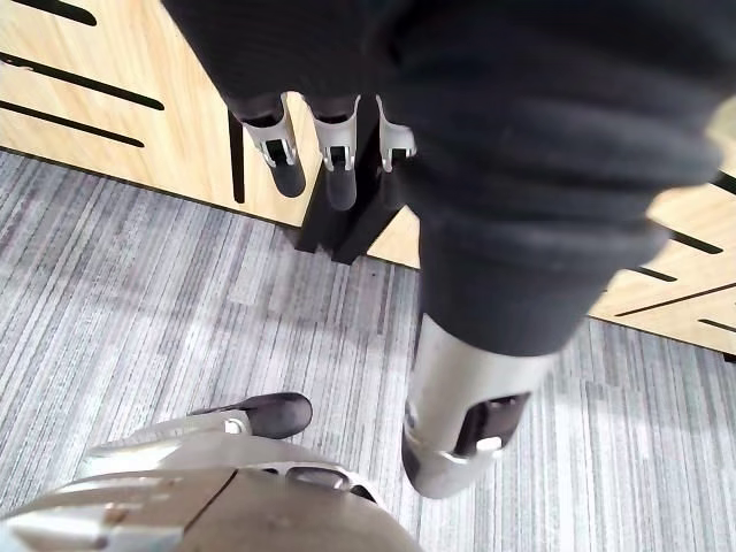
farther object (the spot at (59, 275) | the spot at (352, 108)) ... the spot at (59, 275)
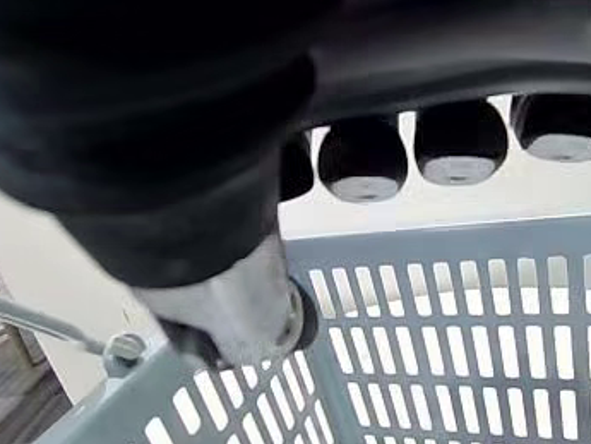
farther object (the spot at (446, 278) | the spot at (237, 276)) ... the spot at (446, 278)
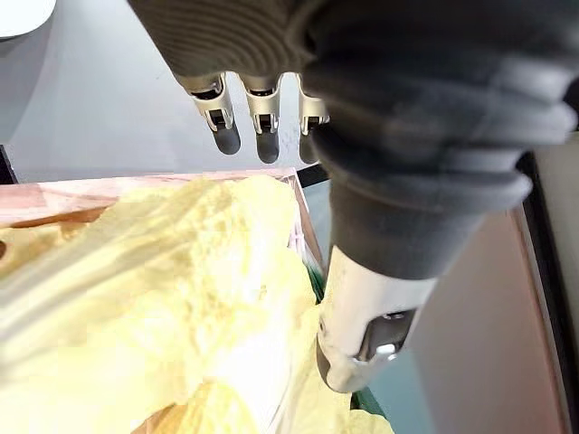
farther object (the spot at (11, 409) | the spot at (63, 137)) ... the spot at (63, 137)
